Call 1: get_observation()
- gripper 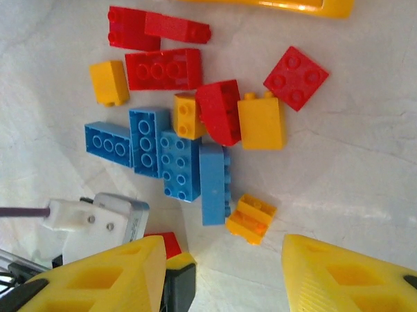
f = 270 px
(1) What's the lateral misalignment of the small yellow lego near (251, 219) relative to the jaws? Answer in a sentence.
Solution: My estimate is 2.5 cm to the right.
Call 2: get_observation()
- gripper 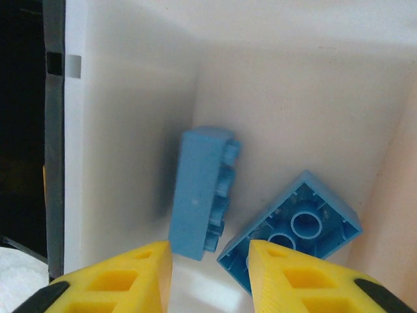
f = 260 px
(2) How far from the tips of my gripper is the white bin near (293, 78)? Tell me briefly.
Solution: Roughly 8.9 cm.
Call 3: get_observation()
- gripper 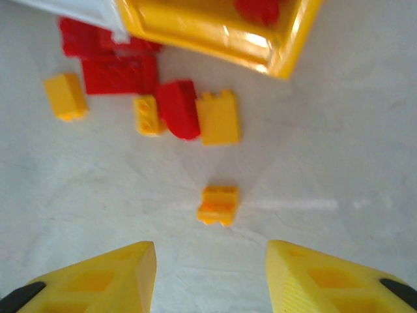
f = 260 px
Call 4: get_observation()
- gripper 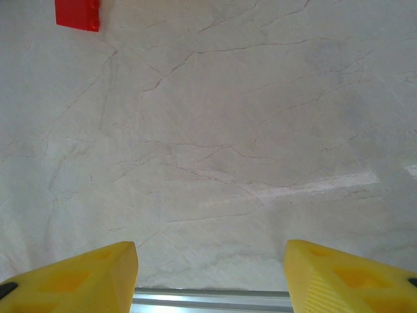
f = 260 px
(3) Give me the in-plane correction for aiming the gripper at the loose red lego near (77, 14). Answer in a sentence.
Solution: You'd go 11.9 cm to the left and 8.7 cm up.
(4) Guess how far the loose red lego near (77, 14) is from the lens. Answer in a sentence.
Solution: It's about 23.1 cm away.
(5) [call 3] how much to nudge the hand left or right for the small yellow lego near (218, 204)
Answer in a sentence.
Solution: It comes to 0.9 cm to the right.
